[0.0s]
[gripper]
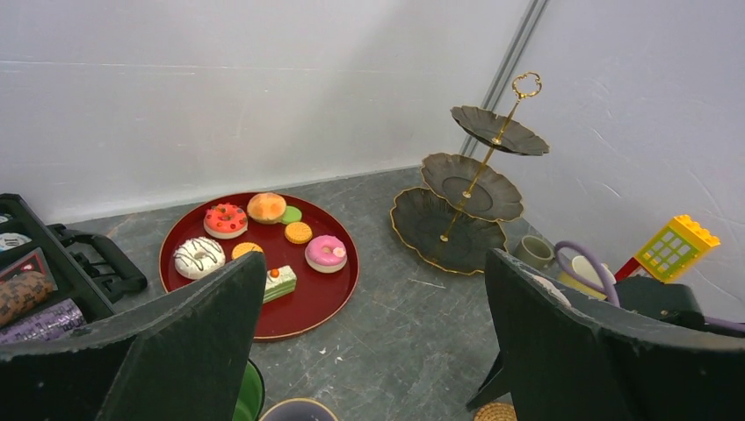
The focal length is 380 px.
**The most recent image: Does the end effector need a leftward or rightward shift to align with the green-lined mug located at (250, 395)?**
left

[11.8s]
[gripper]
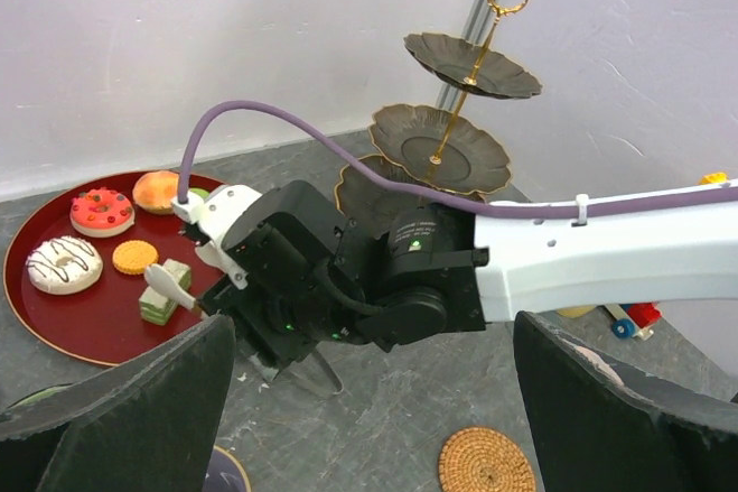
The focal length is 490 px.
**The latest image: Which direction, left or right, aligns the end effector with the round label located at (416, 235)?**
right

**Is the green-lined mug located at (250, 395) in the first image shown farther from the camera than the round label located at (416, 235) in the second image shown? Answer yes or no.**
yes

